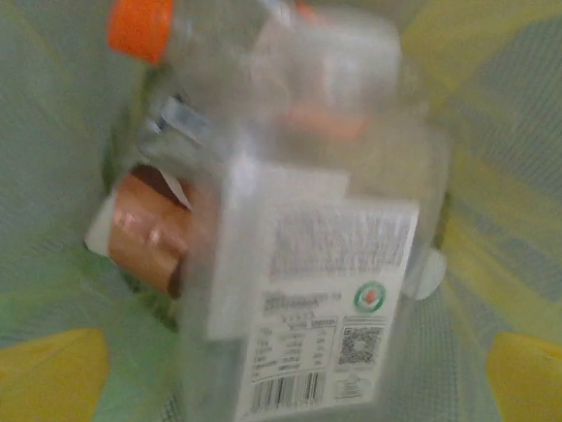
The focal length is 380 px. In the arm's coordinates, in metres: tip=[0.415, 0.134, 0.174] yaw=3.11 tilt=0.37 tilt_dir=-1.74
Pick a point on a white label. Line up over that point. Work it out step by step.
White label: pixel (333, 263)
Spot straight below the gripper: (293, 302)
Gap right in the image ≈ 0.014 m
Gap up in the image ≈ 0.013 m
Image right, in the arm's axes = (cos(yaw), sin(yaw)) = (cos(3.11), sin(3.11)) = (-1.000, 0.032)
Image up, in the arm's axes = (-sin(yaw), cos(yaw)) = (-0.032, -1.000)
Move = gap right * image right + gap up * image up = 0.014 * (-1.000, 0.032) + 0.013 * (-0.032, -1.000) = (-0.014, -0.013) m
Goal = tip + move = (0.415, 0.134) + (-0.014, -0.013) = (0.401, 0.121) m
Length of the move = sqrt((-0.014)^2 + (-0.013)^2) = 0.019 m
Already lined up (within 0.02 m)? 0.019 < 0.02, so yes
